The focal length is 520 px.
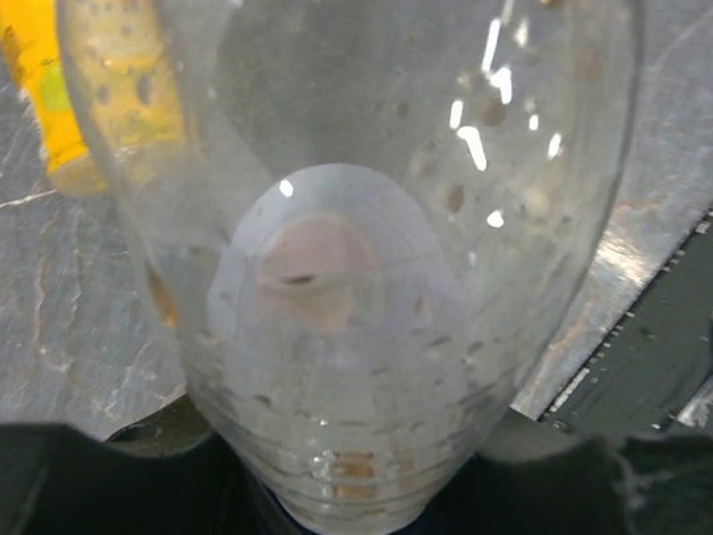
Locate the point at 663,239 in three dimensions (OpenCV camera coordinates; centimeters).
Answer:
(17.3, -1.6, 29.2)

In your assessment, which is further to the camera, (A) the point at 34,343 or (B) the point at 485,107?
(A) the point at 34,343

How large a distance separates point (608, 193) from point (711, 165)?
0.197 ft

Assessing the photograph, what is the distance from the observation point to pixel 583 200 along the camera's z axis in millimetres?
280

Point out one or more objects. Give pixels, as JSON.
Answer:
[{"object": "clear bottle", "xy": [351, 278]}]

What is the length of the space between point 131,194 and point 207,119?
0.208ft

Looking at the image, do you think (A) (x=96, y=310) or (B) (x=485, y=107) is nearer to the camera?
(B) (x=485, y=107)

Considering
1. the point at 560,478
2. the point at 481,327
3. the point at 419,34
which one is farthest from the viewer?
the point at 481,327

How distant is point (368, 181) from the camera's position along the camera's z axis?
26.9 cm

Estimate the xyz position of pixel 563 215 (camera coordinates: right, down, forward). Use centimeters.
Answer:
(11.1, -2.8, 27.9)

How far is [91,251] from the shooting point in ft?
0.958

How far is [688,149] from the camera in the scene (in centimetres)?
28.6

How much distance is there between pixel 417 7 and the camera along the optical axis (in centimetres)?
25.8

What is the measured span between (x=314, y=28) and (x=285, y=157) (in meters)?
0.067

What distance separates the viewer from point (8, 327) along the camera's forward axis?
0.297 metres

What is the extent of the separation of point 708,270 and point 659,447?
314 mm

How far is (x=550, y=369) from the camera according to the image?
30.0 centimetres

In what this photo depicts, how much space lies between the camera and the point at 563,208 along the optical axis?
0.278m
